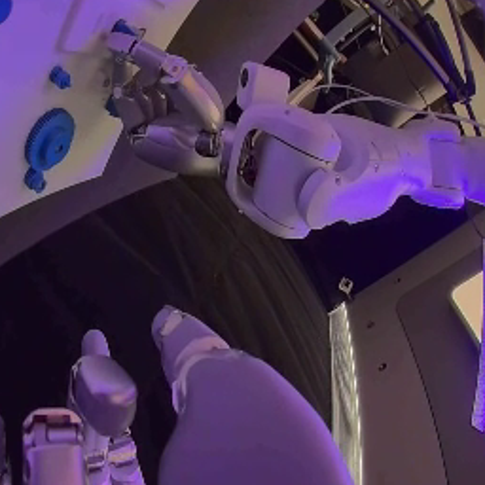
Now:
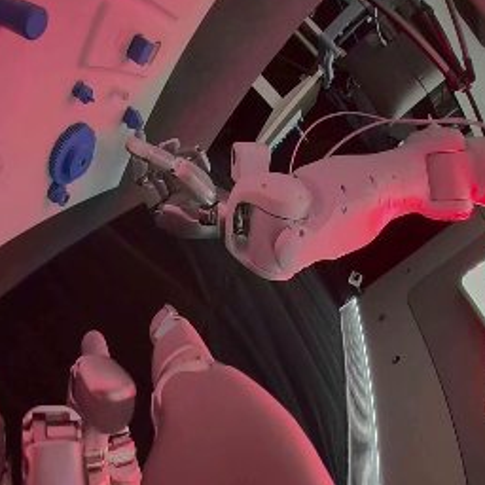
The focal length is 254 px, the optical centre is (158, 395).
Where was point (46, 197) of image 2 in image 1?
[22, 184]
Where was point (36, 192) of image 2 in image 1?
[12, 177]
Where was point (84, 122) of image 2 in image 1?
[62, 107]
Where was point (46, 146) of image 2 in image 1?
[21, 132]
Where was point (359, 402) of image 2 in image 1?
[344, 409]
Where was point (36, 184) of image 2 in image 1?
[12, 170]
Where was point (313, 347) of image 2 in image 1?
[300, 351]
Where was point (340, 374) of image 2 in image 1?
[326, 380]
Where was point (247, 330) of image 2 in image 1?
[233, 329]
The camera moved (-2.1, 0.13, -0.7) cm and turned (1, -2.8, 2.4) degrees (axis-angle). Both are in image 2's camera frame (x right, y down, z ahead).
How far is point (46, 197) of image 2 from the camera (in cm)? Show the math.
In image 1: (22, 184)
Lens distortion: too large to triangulate
Depth by eye ~ 24.9 cm
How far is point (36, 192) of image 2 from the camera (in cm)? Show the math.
In image 1: (12, 177)
Lens distortion: too large to triangulate
Depth by eye ~ 22.8 cm
